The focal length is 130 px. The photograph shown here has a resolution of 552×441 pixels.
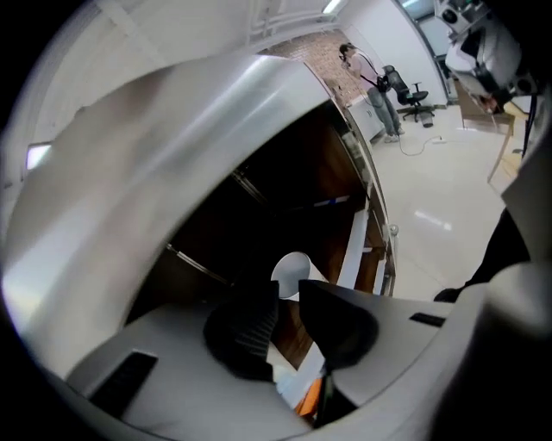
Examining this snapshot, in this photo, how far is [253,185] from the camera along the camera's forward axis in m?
0.492

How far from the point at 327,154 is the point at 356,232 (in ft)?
0.595

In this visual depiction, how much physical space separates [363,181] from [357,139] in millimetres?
99

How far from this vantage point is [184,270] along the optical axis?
31.0cm

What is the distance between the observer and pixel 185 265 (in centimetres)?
31.6

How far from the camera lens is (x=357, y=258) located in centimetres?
20.0

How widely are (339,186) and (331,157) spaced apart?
8.3cm

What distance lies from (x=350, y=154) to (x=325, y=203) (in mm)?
159

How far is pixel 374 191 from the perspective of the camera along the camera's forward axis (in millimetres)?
272

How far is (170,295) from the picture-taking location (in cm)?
27.2

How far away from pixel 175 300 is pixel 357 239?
49.8 cm

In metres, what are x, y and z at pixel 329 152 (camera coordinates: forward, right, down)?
(0.262, 0.105, -0.145)

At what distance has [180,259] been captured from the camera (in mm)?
309

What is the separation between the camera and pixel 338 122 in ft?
0.667

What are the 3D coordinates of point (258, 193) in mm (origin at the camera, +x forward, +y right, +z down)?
(505, -96, -95)

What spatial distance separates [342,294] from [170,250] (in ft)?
1.385

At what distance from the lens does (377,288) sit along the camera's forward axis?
1.201ft

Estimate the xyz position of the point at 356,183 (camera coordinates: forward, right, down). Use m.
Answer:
(0.287, 0.180, -0.081)
